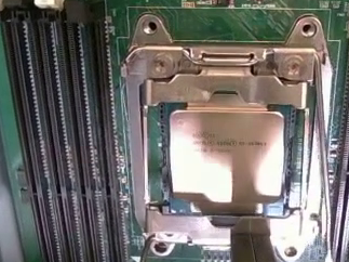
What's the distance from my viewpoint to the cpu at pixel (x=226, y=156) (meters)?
0.160 meters
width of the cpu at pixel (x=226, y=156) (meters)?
0.043 meters
